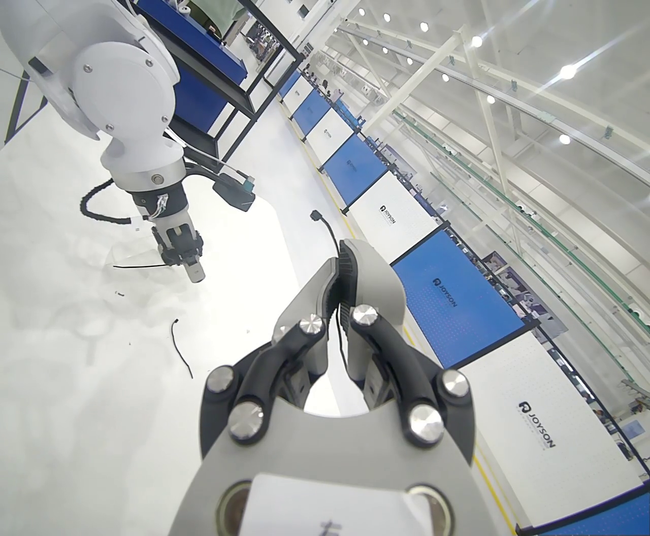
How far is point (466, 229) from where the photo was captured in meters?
5.663

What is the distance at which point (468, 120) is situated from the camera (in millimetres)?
5567

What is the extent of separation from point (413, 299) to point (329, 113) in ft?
13.581

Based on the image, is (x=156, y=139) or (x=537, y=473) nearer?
(x=156, y=139)

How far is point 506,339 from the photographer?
2.330 meters

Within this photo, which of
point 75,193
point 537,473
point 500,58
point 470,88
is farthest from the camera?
point 470,88

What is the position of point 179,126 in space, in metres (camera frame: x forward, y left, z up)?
(1.154, 0.748, 0.629)

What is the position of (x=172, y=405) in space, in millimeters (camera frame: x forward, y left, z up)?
(295, 205, -201)

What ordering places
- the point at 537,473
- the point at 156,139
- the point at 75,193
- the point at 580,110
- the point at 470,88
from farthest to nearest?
the point at 470,88
the point at 580,110
the point at 537,473
the point at 75,193
the point at 156,139

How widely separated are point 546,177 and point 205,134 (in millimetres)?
6745

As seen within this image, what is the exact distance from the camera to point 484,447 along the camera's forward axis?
218.2 centimetres

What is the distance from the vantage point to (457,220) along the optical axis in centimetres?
573.1

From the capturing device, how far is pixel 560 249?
16.885 feet

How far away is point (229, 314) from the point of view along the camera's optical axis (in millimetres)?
456

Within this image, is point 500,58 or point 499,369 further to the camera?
point 500,58

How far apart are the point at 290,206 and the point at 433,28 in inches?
219.08

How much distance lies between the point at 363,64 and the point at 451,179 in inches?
149.45

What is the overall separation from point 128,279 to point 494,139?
693.7 cm

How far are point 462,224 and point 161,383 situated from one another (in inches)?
253.79

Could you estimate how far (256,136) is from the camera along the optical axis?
3.661 m

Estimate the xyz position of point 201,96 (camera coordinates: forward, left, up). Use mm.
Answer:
(1239, 680, 836)

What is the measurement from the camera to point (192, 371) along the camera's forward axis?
0.342 m

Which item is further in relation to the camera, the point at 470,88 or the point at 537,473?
the point at 470,88
